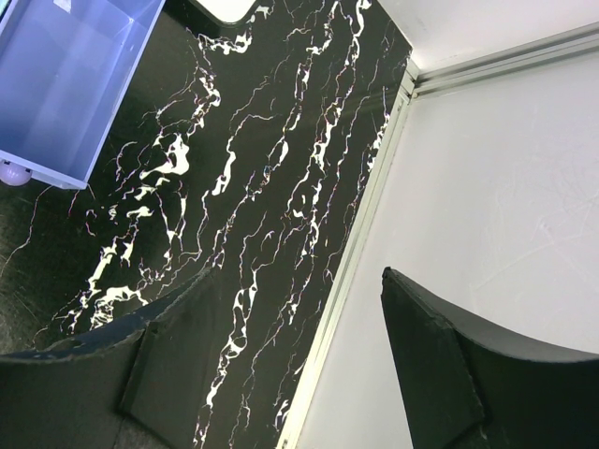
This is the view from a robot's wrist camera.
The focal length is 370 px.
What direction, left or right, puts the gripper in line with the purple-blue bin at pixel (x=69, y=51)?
Left
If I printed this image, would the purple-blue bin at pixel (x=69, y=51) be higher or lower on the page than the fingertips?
Higher
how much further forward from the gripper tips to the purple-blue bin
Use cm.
22.1 cm
